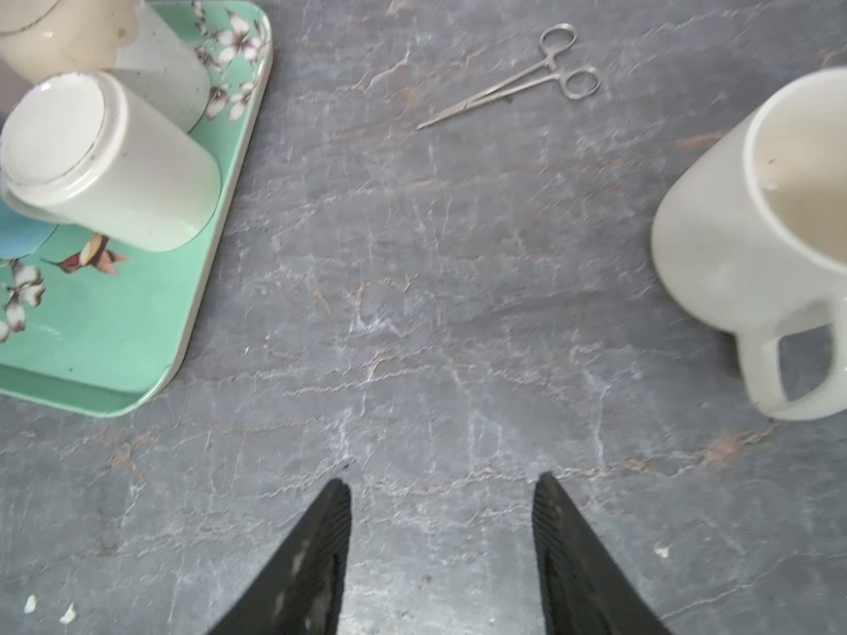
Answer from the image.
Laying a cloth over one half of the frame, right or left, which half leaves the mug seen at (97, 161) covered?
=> left
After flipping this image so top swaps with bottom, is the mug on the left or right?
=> left
